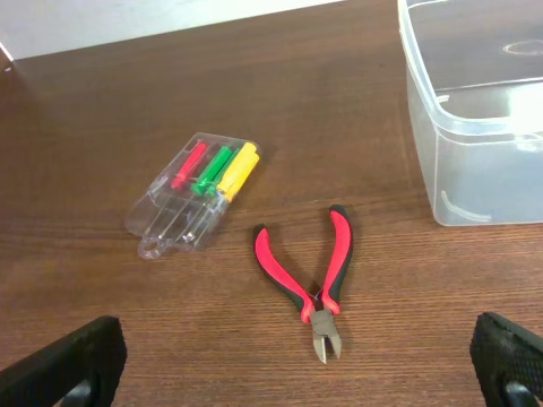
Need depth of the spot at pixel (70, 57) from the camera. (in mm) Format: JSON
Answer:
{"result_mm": 623}
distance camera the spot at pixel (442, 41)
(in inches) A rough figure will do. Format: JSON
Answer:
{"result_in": 12}
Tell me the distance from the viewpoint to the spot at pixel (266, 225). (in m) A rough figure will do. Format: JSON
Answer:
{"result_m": 0.29}
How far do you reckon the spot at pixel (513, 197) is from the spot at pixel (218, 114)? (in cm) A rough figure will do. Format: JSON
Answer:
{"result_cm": 30}
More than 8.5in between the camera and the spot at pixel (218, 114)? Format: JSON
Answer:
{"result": true}
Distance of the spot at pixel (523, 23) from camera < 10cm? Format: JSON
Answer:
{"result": false}
